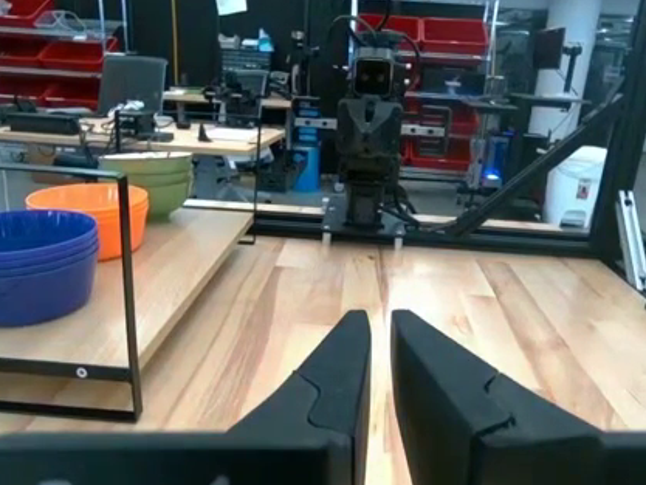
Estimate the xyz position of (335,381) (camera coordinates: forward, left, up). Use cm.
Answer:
(7.2, -0.2, -2.0)

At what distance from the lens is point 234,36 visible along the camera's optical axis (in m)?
4.008

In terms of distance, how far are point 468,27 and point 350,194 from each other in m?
3.742

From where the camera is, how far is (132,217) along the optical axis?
538 mm

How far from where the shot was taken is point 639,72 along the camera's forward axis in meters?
0.662

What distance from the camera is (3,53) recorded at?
3721mm

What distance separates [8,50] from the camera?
12.268ft

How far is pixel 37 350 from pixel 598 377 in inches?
18.44

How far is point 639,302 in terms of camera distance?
0.609 m

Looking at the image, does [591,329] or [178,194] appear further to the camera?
[178,194]

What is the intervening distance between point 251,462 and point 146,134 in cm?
232.1

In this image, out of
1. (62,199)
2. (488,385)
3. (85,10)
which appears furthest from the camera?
(85,10)

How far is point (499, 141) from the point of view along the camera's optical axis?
3.738 metres

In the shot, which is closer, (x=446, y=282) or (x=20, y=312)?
(x=20, y=312)

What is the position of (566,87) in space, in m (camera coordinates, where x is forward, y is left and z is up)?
(3.570, -1.755, 1.117)

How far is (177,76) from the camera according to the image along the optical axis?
4.065 m

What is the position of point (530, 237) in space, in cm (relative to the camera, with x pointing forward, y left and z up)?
(77.6, -32.5, 0.7)

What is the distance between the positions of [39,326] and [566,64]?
4195 mm

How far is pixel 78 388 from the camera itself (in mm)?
394

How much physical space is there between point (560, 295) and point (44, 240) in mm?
579

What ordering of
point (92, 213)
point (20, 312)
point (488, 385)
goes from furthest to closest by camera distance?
1. point (92, 213)
2. point (20, 312)
3. point (488, 385)

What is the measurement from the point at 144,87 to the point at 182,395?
114.17 inches
